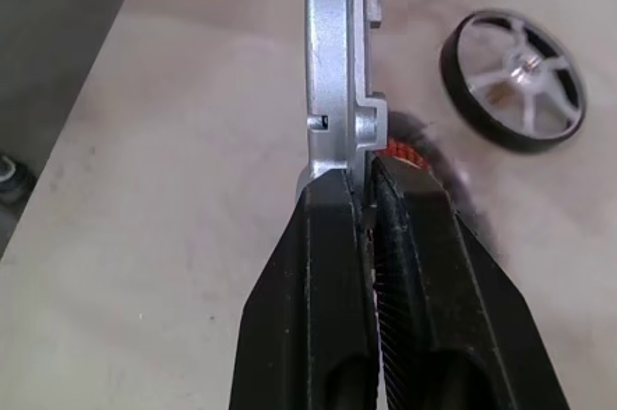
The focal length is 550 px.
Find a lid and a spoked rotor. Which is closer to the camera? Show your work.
Lid: pixel (339, 21), depth ≈ 10.5 cm
Spoked rotor: pixel (514, 81), depth ≈ 29.5 cm
Compare the depths: 10.5 < 29.5
Closer to the camera: lid
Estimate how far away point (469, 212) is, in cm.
25.7
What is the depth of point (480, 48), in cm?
30.8
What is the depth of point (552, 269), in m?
0.24
